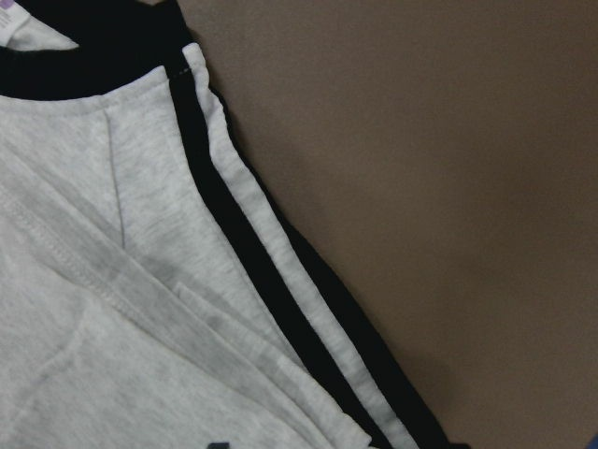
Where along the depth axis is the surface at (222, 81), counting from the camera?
181 mm.
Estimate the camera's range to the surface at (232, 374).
171 mm.
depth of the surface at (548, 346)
167 mm.
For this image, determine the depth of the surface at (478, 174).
172 mm.
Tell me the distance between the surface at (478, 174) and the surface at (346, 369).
93 mm.
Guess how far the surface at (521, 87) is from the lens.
171 mm.
